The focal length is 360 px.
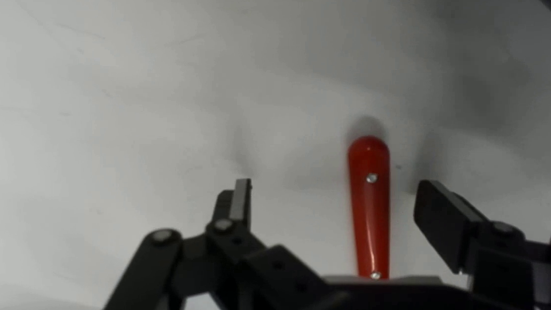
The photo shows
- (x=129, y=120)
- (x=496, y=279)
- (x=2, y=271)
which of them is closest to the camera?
(x=496, y=279)

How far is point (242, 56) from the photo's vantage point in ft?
0.519

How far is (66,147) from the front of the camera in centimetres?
18.0

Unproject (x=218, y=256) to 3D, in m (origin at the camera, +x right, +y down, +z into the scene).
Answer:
(-0.017, 0.031, 0.109)

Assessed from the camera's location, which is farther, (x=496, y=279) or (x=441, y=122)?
(x=441, y=122)

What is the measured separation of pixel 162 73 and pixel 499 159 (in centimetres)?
15.6

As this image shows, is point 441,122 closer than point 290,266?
No

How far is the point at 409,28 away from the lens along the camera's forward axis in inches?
5.88

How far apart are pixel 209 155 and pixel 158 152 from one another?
2.5 cm

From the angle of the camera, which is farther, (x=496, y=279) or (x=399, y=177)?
(x=399, y=177)

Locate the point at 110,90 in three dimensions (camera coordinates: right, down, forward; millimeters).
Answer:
(-78, -30, 168)

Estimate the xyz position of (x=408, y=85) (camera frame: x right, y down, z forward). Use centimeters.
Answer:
(5.7, -3.0, 15.6)

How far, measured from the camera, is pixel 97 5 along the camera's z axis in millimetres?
156

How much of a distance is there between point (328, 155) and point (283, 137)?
0.022 m

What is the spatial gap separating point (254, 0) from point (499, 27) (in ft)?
0.325

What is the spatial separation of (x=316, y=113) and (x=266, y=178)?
0.040 meters

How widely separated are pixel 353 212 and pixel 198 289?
0.086 metres

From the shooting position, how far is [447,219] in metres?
0.141

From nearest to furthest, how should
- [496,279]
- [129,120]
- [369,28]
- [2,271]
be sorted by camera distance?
[496,279]
[369,28]
[129,120]
[2,271]

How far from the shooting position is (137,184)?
183 millimetres

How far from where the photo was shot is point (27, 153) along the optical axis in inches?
7.19

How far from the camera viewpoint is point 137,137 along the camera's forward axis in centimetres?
17.5

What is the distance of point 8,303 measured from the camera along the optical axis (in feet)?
0.708
